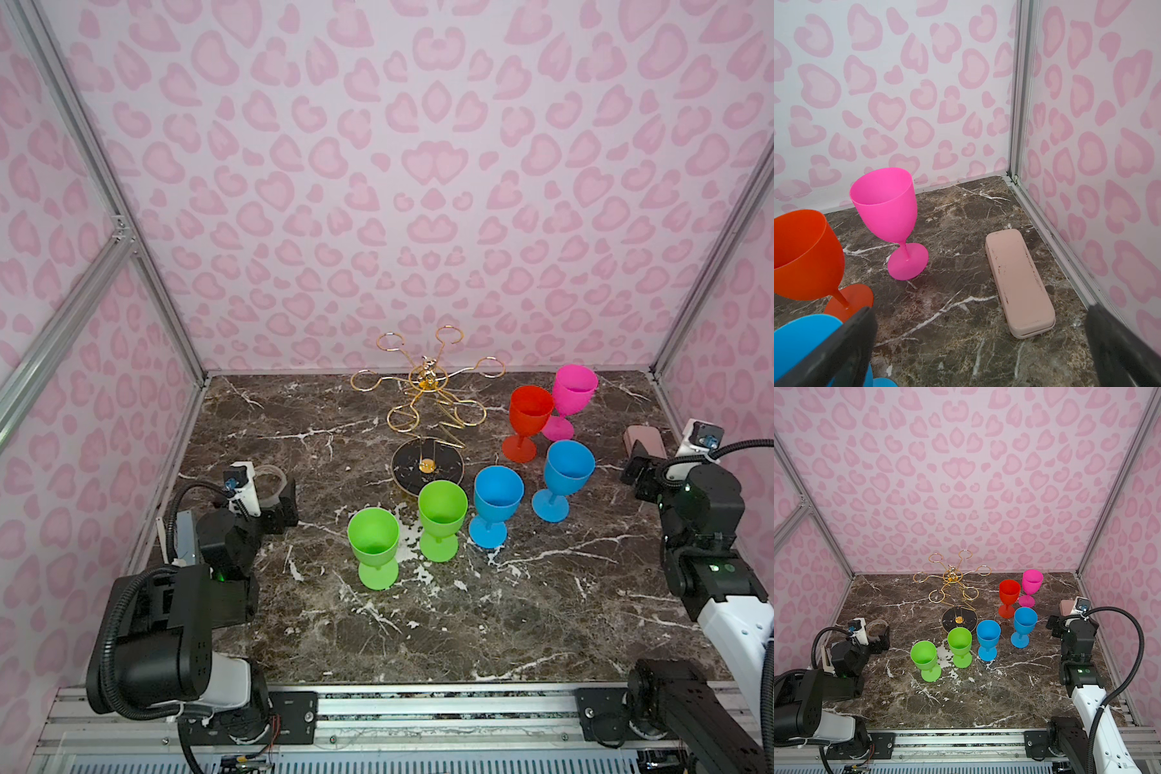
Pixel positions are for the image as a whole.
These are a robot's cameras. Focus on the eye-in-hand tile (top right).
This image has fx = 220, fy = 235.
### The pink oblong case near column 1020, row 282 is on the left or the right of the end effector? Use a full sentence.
For alignment with the pink oblong case near column 1020, row 282, the direction of travel is right.

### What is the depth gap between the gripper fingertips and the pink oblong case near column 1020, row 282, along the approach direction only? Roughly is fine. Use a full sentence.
In the pointing direction, the distance still to close between the jaws and the pink oblong case near column 1020, row 282 is 0.18 m.

